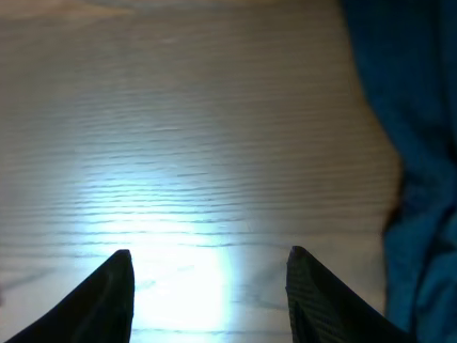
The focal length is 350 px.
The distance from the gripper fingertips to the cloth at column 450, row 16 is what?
21.9 centimeters
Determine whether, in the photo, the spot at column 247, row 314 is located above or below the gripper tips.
below
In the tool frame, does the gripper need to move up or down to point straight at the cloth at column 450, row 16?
up
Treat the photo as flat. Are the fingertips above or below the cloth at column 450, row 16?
below
